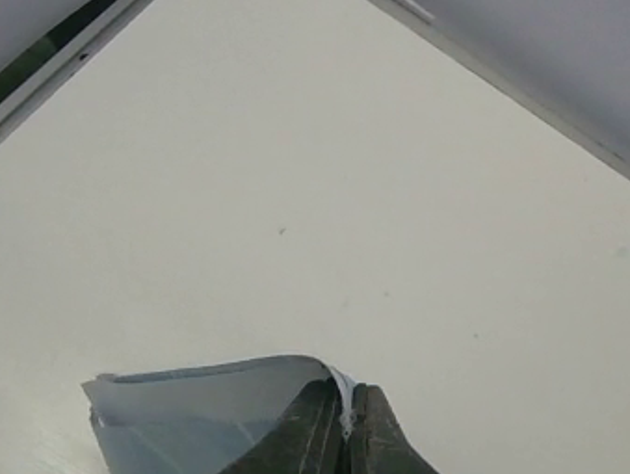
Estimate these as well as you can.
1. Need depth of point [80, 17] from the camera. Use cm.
60.7
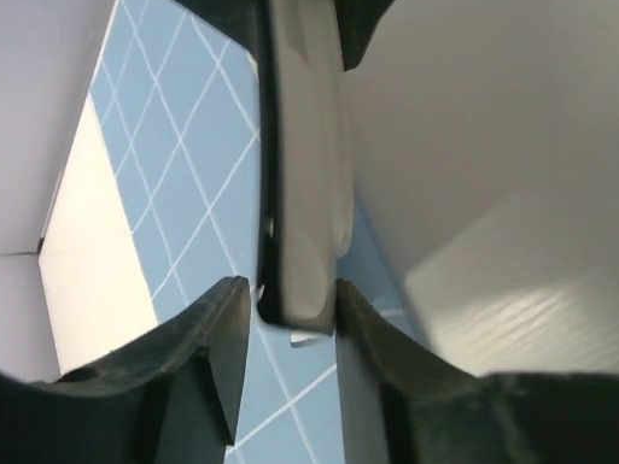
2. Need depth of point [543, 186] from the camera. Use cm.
18.3
